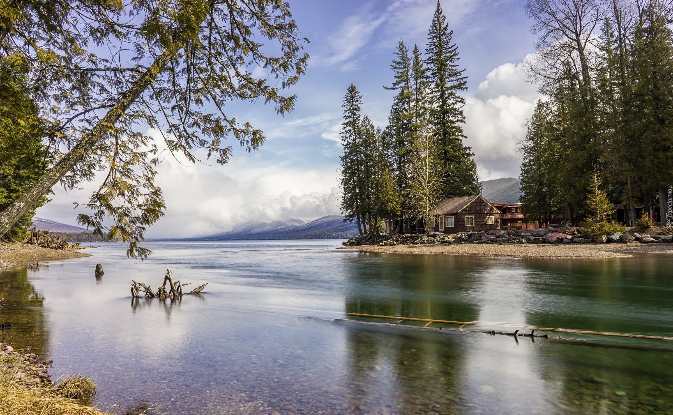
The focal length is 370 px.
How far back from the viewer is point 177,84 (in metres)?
8.38

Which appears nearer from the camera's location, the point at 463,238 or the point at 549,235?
the point at 549,235

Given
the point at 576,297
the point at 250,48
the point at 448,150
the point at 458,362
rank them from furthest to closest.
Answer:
the point at 448,150 > the point at 576,297 > the point at 250,48 > the point at 458,362

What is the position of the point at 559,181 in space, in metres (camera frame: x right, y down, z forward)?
(22.80, -2.69, 38.22)

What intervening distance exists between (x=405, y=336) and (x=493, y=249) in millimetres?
24788

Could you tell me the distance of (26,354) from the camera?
249 inches

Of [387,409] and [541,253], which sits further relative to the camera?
[541,253]

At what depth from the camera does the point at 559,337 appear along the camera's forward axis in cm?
731

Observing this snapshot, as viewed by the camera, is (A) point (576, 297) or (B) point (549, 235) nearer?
(A) point (576, 297)

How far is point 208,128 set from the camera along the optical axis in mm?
8586

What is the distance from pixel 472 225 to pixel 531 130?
1508cm

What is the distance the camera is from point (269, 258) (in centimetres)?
3625

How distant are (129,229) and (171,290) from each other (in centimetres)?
696

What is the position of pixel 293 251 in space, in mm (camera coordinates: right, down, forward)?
(-5976, 6093, 51781)

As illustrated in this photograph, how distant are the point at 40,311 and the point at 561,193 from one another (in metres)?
42.3

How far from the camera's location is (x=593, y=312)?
9.59 meters

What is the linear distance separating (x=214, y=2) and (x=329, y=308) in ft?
27.4

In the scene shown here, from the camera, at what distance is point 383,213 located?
162 ft

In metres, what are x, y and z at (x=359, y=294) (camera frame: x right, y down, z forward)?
(0.82, 3.15, 13.59)

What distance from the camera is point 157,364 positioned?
20.3 feet

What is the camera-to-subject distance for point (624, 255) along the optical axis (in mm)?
22469

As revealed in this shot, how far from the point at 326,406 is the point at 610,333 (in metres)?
6.53

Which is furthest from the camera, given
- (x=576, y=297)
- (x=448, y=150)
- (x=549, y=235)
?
(x=448, y=150)
